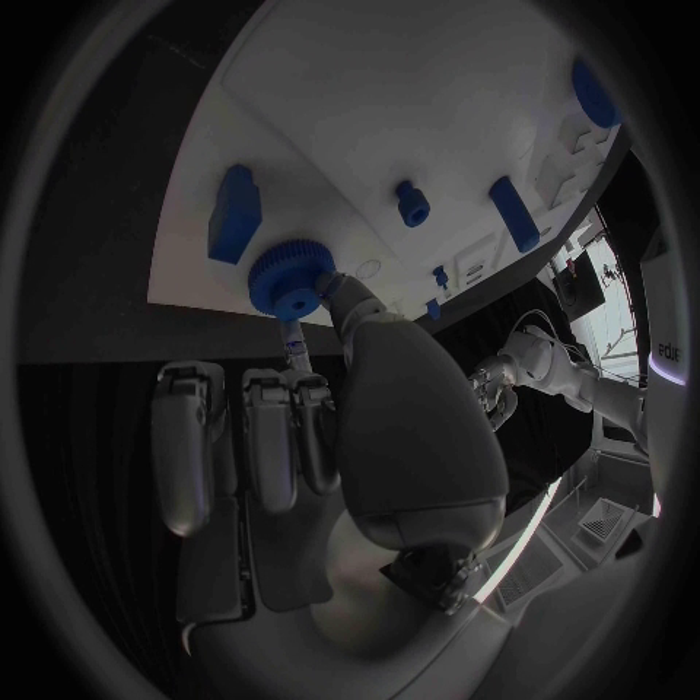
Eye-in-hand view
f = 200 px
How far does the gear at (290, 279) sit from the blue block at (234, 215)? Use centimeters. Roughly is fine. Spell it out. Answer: six centimetres
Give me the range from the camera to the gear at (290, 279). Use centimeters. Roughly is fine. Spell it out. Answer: eleven centimetres
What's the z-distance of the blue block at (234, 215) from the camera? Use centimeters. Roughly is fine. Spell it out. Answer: five centimetres
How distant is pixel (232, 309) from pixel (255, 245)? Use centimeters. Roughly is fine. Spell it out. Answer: six centimetres
